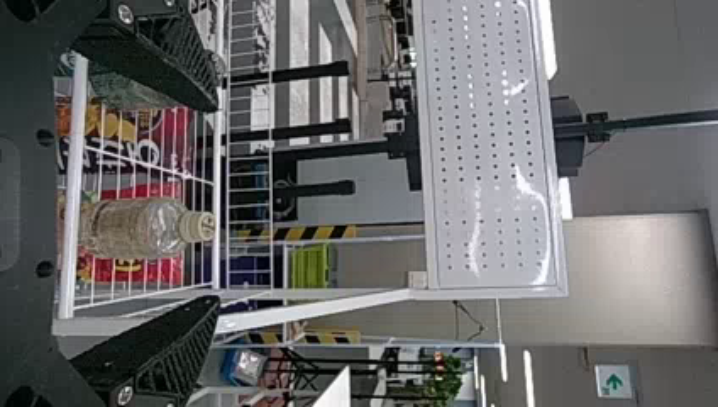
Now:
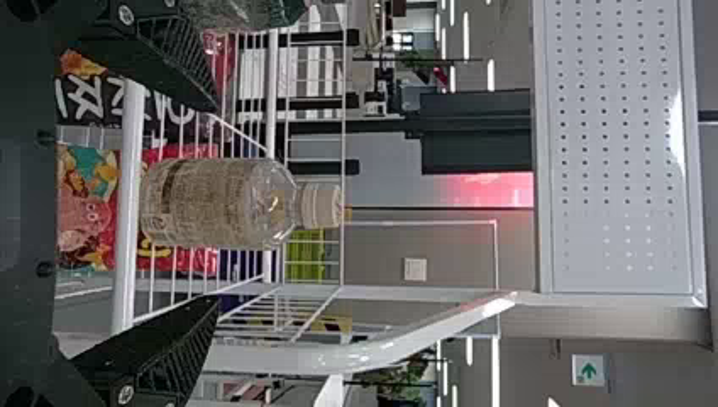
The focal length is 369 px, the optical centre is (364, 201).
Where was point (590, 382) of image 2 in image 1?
[616, 394]
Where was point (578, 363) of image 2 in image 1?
[602, 374]
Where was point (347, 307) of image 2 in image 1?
[355, 322]
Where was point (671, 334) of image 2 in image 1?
[685, 340]
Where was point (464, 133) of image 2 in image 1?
hidden
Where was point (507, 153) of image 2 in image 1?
hidden
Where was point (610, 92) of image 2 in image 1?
[481, 120]
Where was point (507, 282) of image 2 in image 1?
hidden
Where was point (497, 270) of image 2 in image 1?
hidden
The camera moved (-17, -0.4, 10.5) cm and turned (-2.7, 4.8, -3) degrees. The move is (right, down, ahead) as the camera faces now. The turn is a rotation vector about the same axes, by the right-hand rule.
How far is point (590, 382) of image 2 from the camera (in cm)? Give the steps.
Match in image 1: (616, 394)
Lens distortion: small
Without the rotation = (616, 394) rotated by (2.7, -4.8, 3) degrees = (559, 375)
Shift in x = 559 - 590 = -31 px
Pixels from centre = 559 - 364 = 195 px
Depth = (focal length * move right - pixels from centre * move ahead) / shift = (369 * (-17) - 195 * 10.5) / (-31) = (-6273 - 2047.5) / (-31) = -8320.5 / (-31) = 268.4 cm
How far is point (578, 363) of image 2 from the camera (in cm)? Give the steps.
Match in image 1: (602, 374)
Lens distortion: small
Without the rotation = (602, 374) rotated by (2.7, -4.8, 3) degrees = (548, 356)
Shift in x = 548 - 578 = -30 px
Pixels from centre = 548 - 364 = 184 px
Depth = (focal length * move right - pixels from centre * move ahead) / shift = (369 * (-17) - 184 * 10.5) / (-30) = (-6273 - 1932) / (-30) = -8205 / (-30) = 273.5 cm
